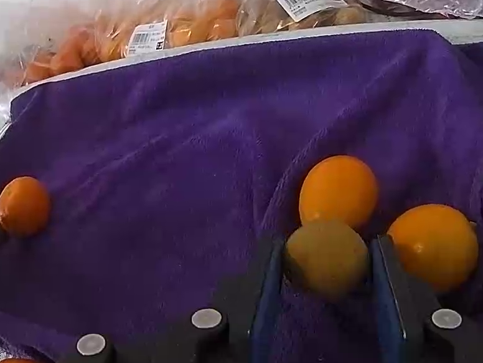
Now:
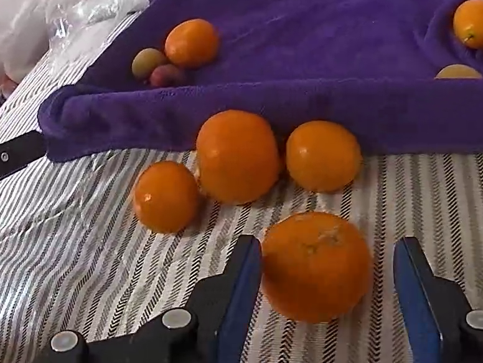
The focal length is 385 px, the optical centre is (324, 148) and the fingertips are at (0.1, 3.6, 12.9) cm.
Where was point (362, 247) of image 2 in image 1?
out of view
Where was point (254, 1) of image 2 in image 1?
[104, 129]
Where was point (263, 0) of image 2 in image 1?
[112, 128]
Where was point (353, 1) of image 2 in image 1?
[201, 137]
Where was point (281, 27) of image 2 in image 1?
[117, 177]
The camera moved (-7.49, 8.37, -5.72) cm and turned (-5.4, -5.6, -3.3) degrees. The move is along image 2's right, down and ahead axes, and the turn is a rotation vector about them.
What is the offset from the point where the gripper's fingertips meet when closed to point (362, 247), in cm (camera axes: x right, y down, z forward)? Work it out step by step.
In image 1: out of view, so can't triangulate
Depth by eye ≈ 12.6 cm
Right of the camera = (x − centre x) × depth ÷ focal length = (362 − 324) × 12.6 ÷ 385 = 1.2 cm
Down from the camera = (y − centre y) × depth ÷ focal length = (247 − 148) × 12.6 ÷ 385 = 3.2 cm
Offset = (right, down, depth) − fingertips = (1.2, 3.2, 12.6) − (0.1, 3.6, 12.9) = (1.1, -0.4, -0.3) cm
Would closing now pinch that exact spot? yes
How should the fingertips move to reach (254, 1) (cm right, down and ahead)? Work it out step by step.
In image 1: (104, 129)
Lens distortion: too large to triangulate
Depth by eye ≈ 32.5 cm
Right of the camera ≈ -6.3 cm
Down from the camera ≈ -13.2 cm
Offset = (right, down, depth) − fingertips = (-6.3, -13.2, 32.5) − (0.1, 3.6, 12.9) = (-6.4, -16.8, 19.6) cm
Would closing now pinch that exact spot? no
